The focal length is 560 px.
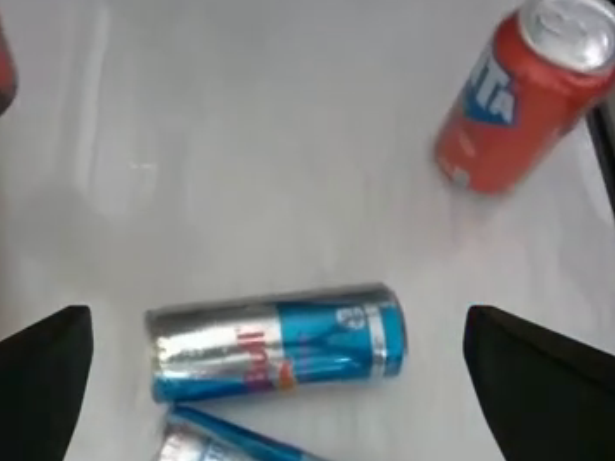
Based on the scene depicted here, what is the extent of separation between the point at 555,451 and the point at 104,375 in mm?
282

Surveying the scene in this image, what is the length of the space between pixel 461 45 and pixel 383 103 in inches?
3.40

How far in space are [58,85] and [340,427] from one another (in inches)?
12.14

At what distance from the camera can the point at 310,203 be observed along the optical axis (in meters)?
0.381

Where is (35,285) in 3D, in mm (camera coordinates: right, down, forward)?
(-172, 35, 332)

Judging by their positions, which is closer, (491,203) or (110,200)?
(110,200)

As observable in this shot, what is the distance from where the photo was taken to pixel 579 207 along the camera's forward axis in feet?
1.334

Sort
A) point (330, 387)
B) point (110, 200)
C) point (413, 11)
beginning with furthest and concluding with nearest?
1. point (413, 11)
2. point (110, 200)
3. point (330, 387)

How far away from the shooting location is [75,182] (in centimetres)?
36.5

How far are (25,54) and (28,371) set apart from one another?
406 millimetres

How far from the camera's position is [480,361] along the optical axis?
0.106 metres

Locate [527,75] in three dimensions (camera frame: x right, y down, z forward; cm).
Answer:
(10.9, -7.8, 30.1)

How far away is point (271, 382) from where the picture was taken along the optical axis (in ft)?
0.951

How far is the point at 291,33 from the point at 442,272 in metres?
0.217

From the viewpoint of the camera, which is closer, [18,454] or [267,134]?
[18,454]

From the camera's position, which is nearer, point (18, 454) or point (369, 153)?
point (18, 454)

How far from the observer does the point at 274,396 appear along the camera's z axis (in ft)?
1.067

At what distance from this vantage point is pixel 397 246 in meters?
0.376

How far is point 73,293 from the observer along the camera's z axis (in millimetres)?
334

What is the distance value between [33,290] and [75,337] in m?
0.274

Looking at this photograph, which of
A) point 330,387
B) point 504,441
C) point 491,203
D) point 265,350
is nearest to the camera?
point 504,441

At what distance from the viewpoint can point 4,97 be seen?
0.889ft

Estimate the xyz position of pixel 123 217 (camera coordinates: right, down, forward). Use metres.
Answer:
(-0.122, -0.009, 0.359)
